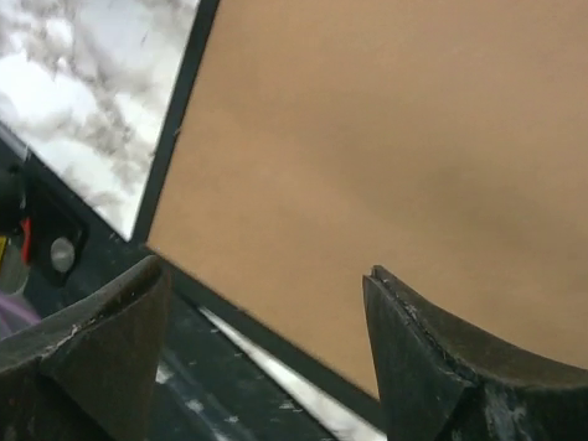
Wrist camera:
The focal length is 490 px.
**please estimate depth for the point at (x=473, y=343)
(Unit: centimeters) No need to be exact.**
Its depth is about 9 cm.

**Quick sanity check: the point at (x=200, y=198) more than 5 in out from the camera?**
Yep.

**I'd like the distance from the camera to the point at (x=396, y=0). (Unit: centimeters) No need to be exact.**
I'd estimate 26 cm.

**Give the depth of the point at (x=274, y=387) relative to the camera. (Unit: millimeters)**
Looks like 331 mm.

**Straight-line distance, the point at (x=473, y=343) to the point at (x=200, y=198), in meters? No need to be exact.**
My estimate is 0.28 m.

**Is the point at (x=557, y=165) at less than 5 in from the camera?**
Nope.

